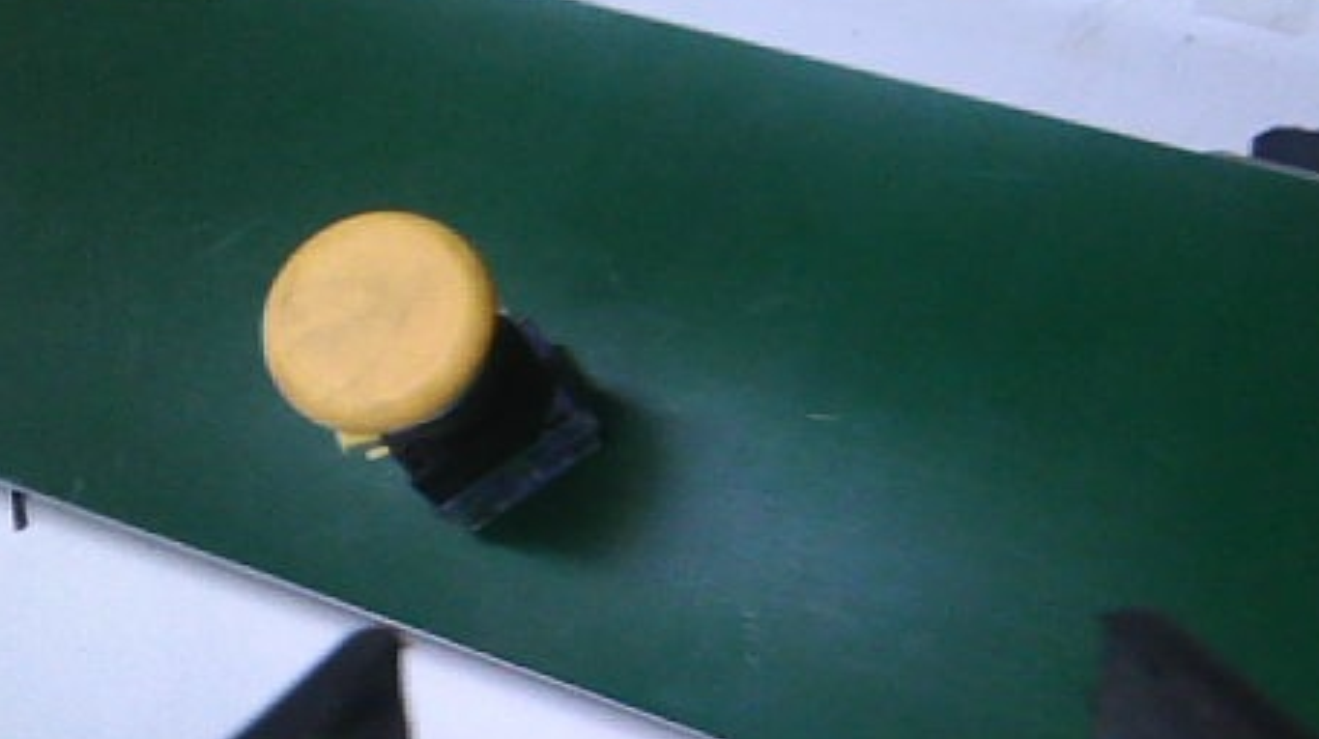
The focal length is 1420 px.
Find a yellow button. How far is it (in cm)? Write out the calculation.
Location: (384, 302)
Opposite edges: (328, 423), (429, 221)
Span in pixels = √((429 − 328)² + (423 − 221)²) = 226 px
Real span ≈ 3.6 cm
Distance from the camera = focal length × real span ÷ span in pixels = 1420 × 3.6 ÷ 226 = 22.6 cm
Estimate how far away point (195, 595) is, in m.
0.362
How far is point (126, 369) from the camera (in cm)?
30.8
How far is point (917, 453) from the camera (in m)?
0.288
